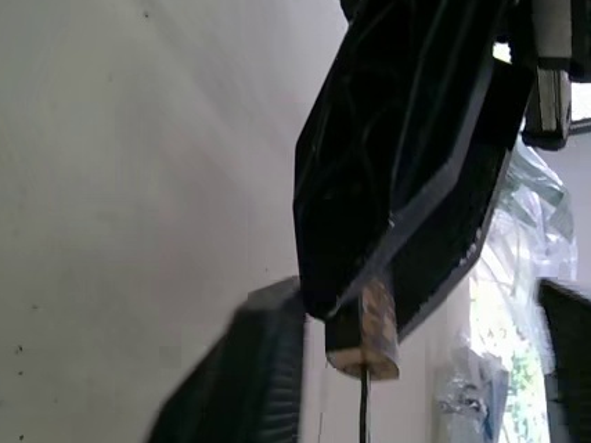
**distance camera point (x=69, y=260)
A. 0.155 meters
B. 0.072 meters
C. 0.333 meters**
A

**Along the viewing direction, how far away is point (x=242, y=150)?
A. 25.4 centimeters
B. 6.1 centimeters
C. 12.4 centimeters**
A

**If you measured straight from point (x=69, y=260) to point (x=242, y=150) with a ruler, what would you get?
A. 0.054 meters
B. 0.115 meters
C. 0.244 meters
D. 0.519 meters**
B

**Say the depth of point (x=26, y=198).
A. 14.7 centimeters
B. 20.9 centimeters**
A

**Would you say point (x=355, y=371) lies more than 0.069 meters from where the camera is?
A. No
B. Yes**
B

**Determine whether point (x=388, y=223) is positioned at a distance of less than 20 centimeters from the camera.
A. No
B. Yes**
B

